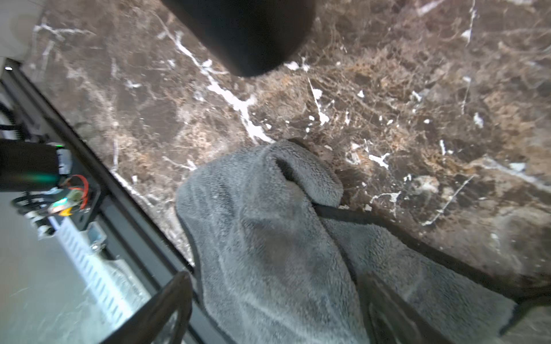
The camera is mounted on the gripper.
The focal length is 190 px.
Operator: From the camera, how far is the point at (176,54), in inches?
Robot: About 9.2 in from the camera.
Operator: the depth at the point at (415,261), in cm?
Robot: 12.7 cm, roughly.
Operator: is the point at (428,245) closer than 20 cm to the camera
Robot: yes
